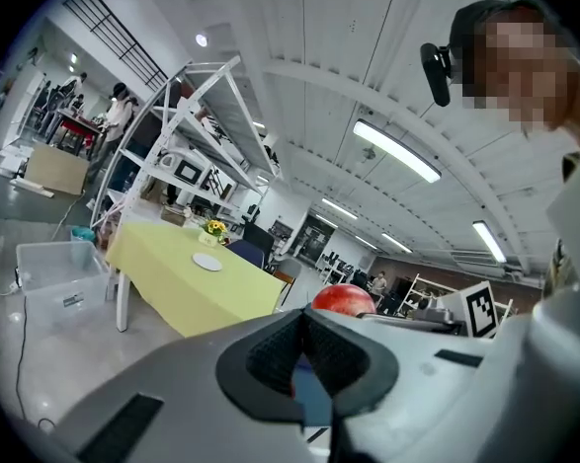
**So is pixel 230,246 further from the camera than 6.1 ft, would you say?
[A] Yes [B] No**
B

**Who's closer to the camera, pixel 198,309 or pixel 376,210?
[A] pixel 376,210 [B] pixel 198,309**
B

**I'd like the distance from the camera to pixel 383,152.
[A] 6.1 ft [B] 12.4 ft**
A

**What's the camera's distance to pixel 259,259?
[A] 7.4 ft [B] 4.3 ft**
B

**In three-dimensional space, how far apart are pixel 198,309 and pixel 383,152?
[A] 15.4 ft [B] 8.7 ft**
B

